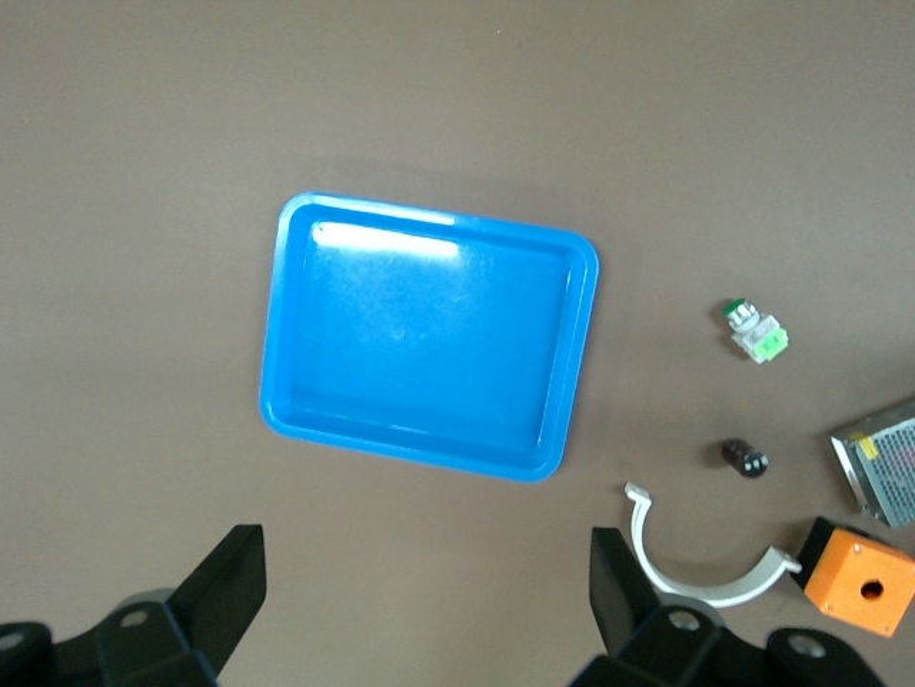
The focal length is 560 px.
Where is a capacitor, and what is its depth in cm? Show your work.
Location: (744, 458)
Opposite edges: (721, 443), (764, 472)
Size in pixels = √((764 - 721)² + (472 - 443)²) = 52 px
Actual size ≈ 5.0 cm
Depth = focal length · actual size / size in pixels = 560 · 5.0 / 52 = 53.8 cm
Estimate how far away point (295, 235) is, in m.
0.587
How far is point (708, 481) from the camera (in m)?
0.601
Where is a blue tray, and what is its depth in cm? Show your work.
Location: (429, 334)
Opposite edges: (267, 307), (581, 363)
Size in pixels = √((581 - 267)² + (363 - 307)²) = 319 px
Actual size ≈ 33.7 cm
Depth = focal length · actual size / size in pixels = 560 · 33.7 / 319 = 59.2 cm
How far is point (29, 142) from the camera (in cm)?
61.8
